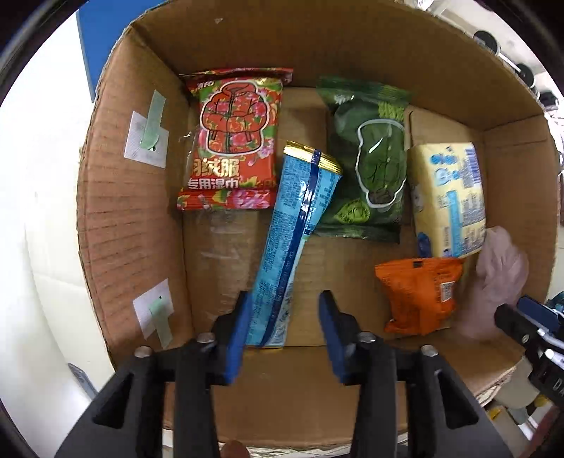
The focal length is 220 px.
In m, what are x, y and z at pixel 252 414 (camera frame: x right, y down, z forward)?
(-0.020, 0.115, 0.108)

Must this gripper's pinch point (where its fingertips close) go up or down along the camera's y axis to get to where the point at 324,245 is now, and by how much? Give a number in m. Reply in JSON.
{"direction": "up", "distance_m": 0.030}

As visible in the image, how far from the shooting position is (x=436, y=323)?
0.125 meters

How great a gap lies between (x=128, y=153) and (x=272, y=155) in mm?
90

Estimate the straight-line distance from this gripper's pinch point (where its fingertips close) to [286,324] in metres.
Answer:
0.048

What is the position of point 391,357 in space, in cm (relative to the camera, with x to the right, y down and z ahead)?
(3.9, 4.2, 6.2)

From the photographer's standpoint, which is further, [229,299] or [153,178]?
[229,299]

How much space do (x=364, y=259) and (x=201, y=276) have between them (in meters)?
0.139

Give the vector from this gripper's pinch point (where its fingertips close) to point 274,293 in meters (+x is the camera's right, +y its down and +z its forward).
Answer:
(-0.005, 0.003, 0.018)

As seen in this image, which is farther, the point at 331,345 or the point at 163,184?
the point at 163,184

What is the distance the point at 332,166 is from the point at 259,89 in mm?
75

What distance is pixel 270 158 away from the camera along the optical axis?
0.437ft

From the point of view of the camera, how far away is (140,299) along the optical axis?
4.36 inches

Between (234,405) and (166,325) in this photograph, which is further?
(166,325)

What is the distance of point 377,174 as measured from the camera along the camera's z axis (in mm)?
123

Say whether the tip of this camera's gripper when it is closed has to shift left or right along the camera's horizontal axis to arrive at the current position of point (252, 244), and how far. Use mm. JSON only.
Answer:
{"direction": "left", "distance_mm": 23}

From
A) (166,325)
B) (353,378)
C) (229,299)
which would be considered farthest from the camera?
(229,299)

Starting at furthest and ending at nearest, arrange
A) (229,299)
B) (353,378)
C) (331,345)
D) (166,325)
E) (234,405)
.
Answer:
1. (229,299)
2. (166,325)
3. (234,405)
4. (331,345)
5. (353,378)

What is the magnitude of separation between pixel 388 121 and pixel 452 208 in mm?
75

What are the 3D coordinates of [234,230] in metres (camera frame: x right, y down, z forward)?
(-0.037, -0.007, 0.167)

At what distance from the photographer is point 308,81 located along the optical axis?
137 millimetres

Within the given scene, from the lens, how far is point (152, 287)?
124 mm

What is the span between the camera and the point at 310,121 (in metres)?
0.151

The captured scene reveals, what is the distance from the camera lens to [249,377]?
144mm

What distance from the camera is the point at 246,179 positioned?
0.441 feet

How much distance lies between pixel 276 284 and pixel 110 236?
109mm

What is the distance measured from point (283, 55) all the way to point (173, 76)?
8.1 cm
